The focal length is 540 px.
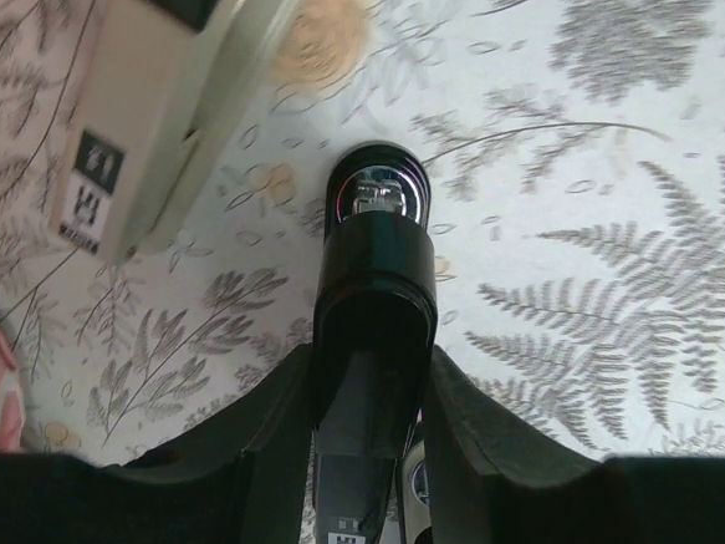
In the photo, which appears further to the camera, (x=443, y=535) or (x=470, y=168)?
(x=470, y=168)

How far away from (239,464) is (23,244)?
17.8 cm

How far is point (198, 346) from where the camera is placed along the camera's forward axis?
21.3cm

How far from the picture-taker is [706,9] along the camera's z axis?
0.172 m

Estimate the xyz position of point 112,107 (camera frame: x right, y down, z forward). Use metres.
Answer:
(-0.066, -0.043, 0.142)

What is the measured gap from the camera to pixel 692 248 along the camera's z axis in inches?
7.64

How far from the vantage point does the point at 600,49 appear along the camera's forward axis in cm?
17.6

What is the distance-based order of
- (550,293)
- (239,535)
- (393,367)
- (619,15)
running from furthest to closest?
(550,293), (619,15), (393,367), (239,535)

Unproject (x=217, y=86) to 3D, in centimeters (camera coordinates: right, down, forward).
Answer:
(-4.7, -5.9, 17.4)

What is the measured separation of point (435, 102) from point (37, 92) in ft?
0.449

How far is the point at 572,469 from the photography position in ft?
0.223

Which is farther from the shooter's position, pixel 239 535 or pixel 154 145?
pixel 154 145

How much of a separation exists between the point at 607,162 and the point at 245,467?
0.552ft

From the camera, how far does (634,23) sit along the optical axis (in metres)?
0.173

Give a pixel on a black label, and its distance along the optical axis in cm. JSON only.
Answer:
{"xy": [93, 184], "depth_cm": 15.5}

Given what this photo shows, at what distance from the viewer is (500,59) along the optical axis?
178mm

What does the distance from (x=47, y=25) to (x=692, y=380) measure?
270mm

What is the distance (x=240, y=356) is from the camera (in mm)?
213
